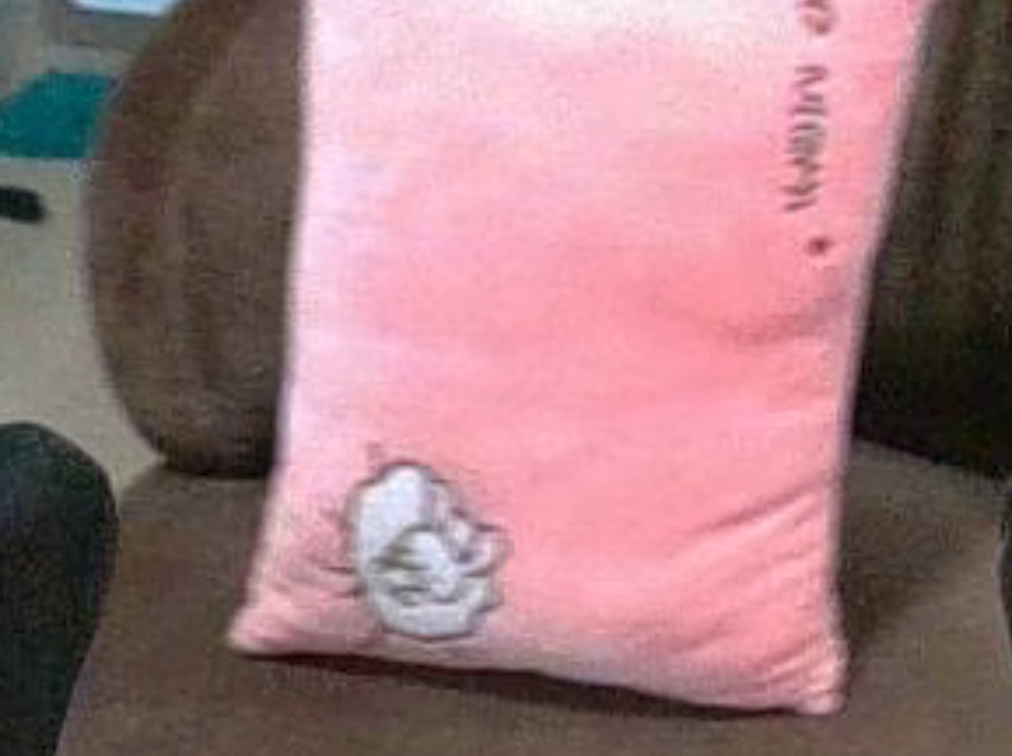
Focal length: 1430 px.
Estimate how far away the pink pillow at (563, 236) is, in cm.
60.3
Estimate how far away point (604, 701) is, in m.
0.641
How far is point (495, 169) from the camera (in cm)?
57.5
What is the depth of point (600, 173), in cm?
56.8
